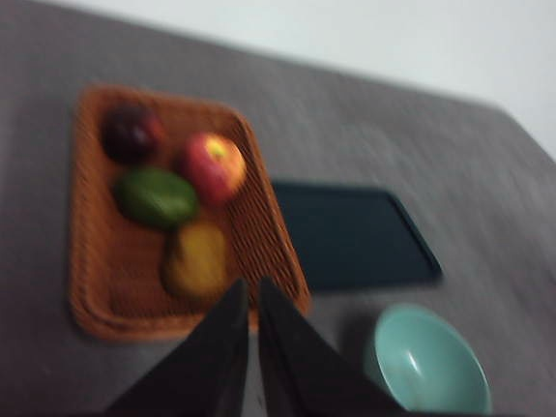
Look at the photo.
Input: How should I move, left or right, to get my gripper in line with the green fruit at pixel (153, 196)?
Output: left
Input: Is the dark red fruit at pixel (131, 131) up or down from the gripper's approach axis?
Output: down
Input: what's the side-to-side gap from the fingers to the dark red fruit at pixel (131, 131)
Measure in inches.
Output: left 4.9 in
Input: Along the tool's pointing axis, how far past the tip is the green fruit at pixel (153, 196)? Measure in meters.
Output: 0.270 m
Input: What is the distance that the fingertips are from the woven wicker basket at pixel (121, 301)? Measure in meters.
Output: 0.283 m
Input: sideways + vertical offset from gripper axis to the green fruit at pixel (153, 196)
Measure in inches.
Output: left 3.7 in, then down 3.2 in
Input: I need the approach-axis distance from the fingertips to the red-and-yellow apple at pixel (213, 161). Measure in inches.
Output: 12.5 in
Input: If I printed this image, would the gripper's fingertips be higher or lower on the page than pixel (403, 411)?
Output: higher
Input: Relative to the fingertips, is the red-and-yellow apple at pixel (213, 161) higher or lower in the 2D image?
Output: higher
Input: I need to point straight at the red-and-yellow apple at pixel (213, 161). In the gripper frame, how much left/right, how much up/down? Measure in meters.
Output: left 0.042 m, then down 0.061 m
